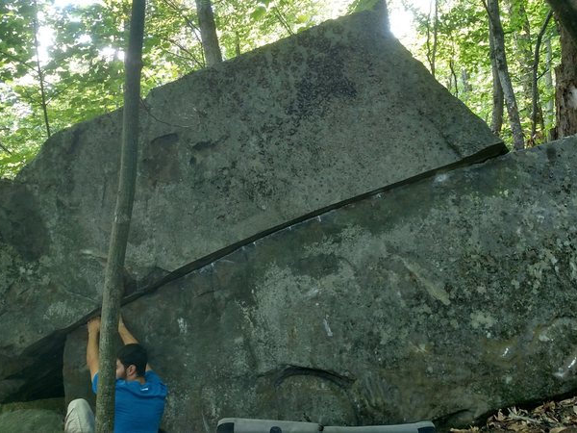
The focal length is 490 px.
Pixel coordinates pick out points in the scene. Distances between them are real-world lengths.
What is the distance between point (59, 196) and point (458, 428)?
3.45m

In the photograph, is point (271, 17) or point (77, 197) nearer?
point (77, 197)

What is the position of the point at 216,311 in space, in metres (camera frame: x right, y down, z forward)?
(-0.55, 0.73, 3.78)

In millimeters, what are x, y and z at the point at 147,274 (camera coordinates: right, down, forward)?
(-1078, 445, 3748)

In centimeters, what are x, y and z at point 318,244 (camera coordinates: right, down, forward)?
(23, 22, 378)

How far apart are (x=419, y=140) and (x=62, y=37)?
13.5 feet

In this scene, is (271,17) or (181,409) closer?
(181,409)

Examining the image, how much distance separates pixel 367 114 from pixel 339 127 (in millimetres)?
238

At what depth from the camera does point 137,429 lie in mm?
3172

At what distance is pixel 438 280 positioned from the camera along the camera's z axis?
11.9 feet

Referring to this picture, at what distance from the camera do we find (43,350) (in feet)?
12.8

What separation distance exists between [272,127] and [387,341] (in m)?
1.85

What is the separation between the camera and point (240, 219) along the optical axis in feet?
12.4

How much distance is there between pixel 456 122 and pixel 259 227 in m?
1.72

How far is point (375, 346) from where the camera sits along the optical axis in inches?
140

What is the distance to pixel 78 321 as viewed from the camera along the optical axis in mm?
3745

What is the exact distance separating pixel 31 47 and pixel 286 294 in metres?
4.27

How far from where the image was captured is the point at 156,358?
3.75 meters

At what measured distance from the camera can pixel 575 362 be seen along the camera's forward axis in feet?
11.1

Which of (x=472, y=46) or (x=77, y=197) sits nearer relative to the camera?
(x=77, y=197)

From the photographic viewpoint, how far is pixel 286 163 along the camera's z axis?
3.85 m
